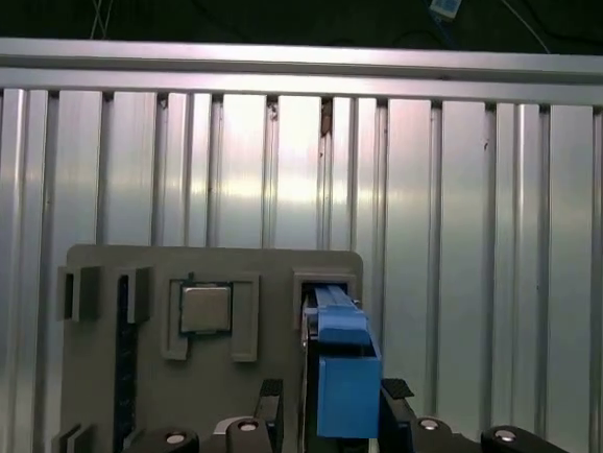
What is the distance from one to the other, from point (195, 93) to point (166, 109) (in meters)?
0.025

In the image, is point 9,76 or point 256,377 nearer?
point 256,377

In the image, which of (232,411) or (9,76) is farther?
(9,76)

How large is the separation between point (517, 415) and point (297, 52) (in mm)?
308

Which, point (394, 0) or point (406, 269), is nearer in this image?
point (406, 269)

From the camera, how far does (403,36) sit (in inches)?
45.44

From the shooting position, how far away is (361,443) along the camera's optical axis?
0.137 m

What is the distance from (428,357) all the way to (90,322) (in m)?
0.240

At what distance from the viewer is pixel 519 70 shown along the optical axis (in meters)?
0.301

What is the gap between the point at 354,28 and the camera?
115.4 centimetres

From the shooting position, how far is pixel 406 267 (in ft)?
0.975

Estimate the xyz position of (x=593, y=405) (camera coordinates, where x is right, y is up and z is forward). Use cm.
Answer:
(21.3, -13.1, 29.4)

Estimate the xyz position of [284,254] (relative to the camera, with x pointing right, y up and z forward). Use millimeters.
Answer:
(-12, -19, 289)

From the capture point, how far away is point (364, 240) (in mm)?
298

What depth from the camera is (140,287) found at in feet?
0.897

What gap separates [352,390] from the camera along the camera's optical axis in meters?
0.135

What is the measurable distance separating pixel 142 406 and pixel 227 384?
0.202 feet
